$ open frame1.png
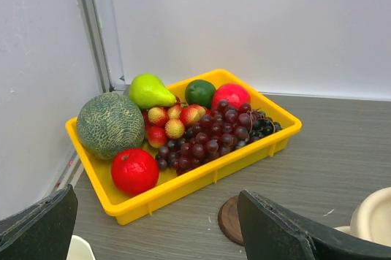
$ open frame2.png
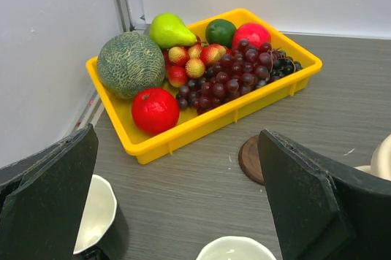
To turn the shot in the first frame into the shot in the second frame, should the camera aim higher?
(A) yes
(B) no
B
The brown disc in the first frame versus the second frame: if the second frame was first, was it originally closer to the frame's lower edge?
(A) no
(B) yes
A
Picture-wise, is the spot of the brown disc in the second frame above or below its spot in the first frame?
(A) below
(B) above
B
